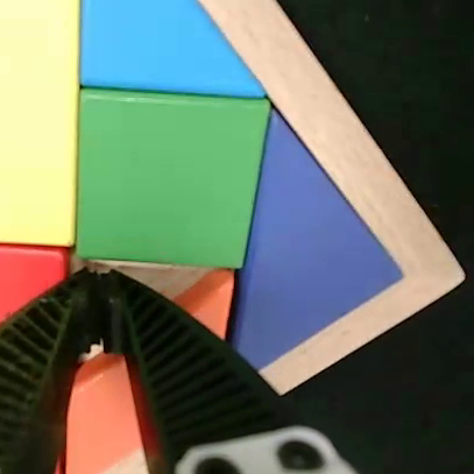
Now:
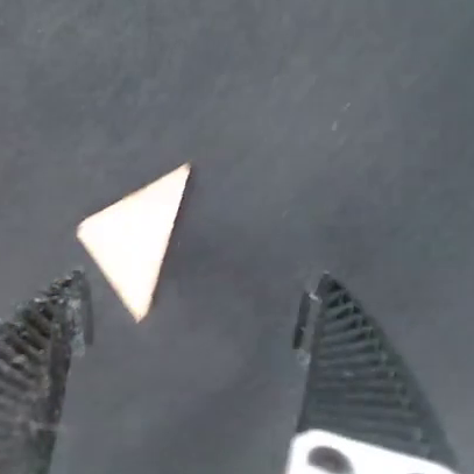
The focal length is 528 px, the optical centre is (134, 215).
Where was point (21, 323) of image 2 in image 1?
on the gripper
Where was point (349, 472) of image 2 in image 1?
on the gripper
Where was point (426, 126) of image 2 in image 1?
out of view
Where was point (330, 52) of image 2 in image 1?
out of view
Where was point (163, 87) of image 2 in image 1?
out of view
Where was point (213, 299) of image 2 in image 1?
out of view
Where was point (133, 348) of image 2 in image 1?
out of view
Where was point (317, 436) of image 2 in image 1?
on the gripper
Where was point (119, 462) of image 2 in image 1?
out of view
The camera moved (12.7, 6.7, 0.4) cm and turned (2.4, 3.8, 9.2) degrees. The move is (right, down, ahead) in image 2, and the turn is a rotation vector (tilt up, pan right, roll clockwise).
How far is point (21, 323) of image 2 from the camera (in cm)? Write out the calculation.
In image 1: it moves with the camera, so can't triangulate
Depth ≈ 10.6 cm
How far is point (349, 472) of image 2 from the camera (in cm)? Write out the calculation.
In image 1: it moves with the camera, so can't triangulate
Depth ≈ 7.2 cm
